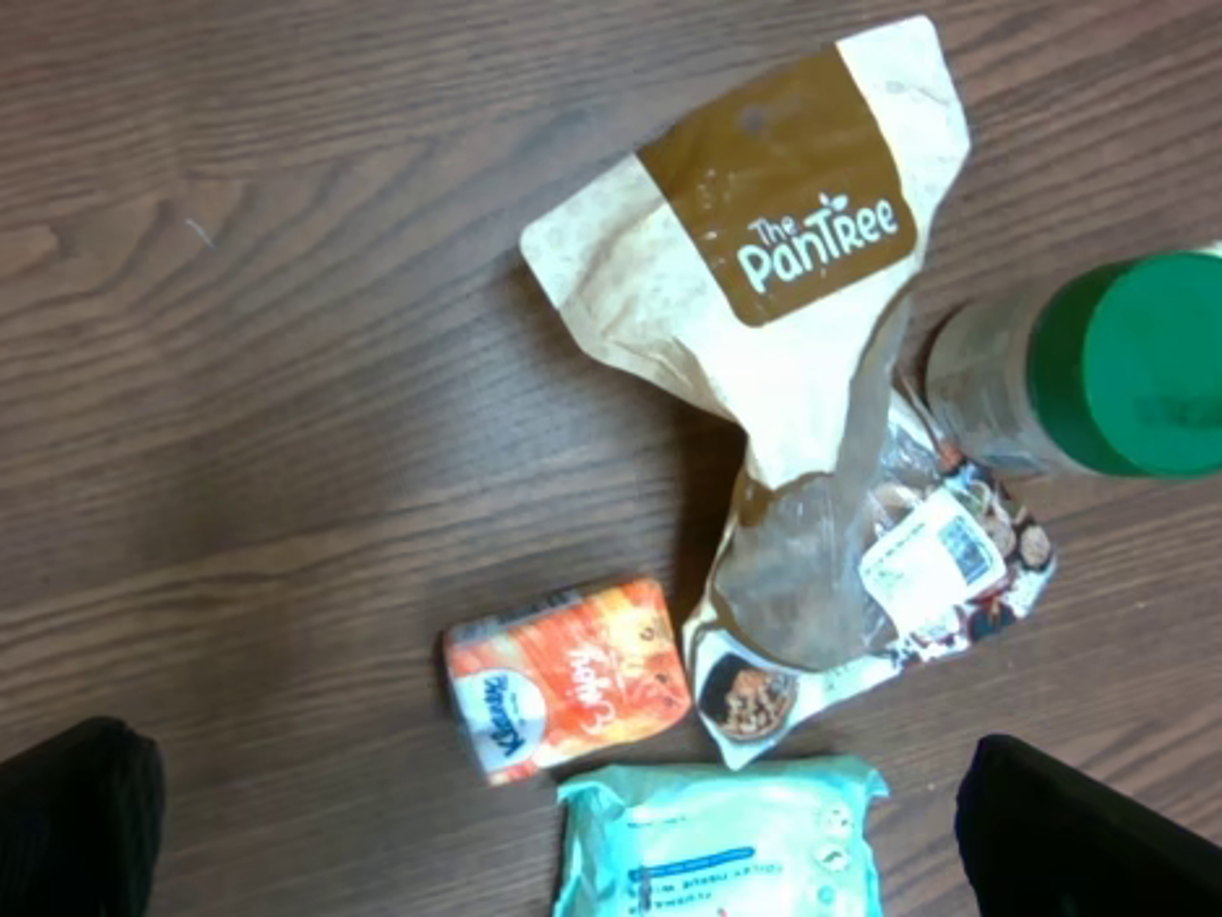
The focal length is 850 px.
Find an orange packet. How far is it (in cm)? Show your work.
Pixel: (564, 668)
Endpoints: (460, 712), (673, 642)
Size in pixels = sqrt((673 - 460)**2 + (712 - 642)**2) = 224 px
Real size ~ 7.5 cm
Depth = focal length * real size / size in pixels = 850 * 7.5 / 224 = 28.5 cm
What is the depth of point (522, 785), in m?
0.309
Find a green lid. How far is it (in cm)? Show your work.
Pixel: (1160, 337)
Endpoints: (1156, 256), (1156, 475)
Size in pixels = 475 - 256 = 219 px
Real size ~ 6.3 cm
Depth = focal length * real size / size in pixels = 850 * 6.3 / 219 = 24.5 cm
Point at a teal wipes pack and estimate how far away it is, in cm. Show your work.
Pixel: (715, 850)
Endpoints: (566, 846), (866, 846)
Size in pixels = 866 - 566 = 300 px
Real size ~ 10.6 cm
Depth = focal length * real size / size in pixels = 850 * 10.6 / 300 = 30.0 cm
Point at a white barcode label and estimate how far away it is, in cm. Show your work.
Pixel: (934, 564)
Endpoints: (897, 525), (959, 603)
Size in pixels = sqrt((959 - 897)**2 + (603 - 525)**2) = 100 px
Real size ~ 3.5 cm
Depth = focal length * real size / size in pixels = 850 * 3.5 / 100 = 29.8 cm
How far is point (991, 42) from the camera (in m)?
0.321
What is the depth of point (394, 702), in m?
0.303
